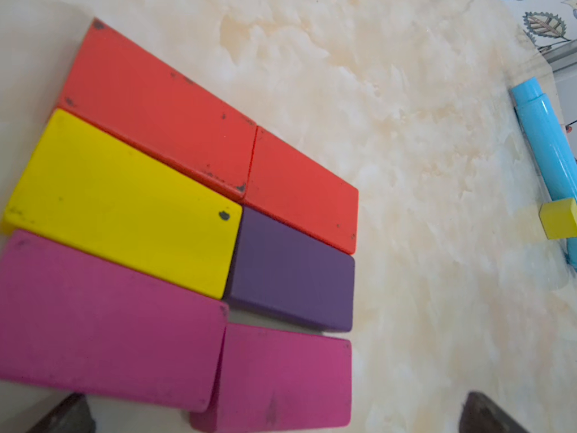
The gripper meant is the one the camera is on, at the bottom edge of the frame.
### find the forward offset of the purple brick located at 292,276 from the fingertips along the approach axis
4.8 cm in the pointing direction.

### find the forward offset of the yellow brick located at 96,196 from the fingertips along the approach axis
2.5 cm in the pointing direction.

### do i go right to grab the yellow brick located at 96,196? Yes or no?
No

